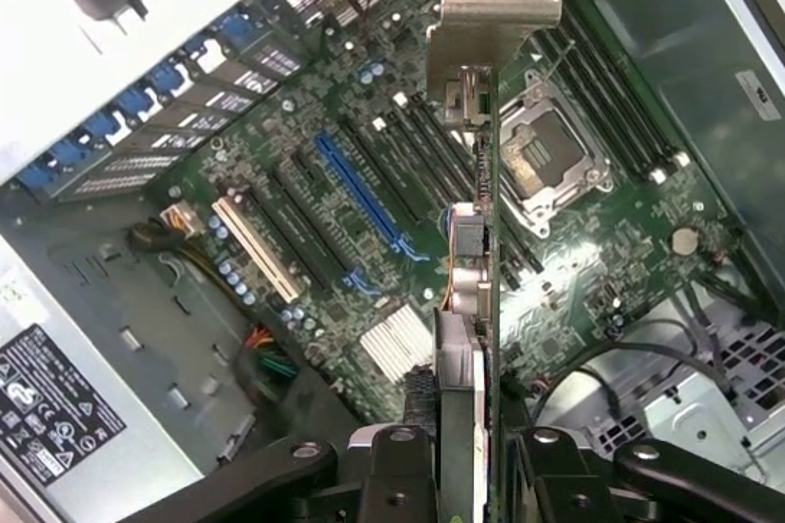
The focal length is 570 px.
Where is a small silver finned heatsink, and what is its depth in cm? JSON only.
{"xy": [396, 340], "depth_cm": 40.8}
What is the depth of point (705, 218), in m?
0.411
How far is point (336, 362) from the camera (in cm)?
41.4
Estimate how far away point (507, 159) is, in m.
0.399
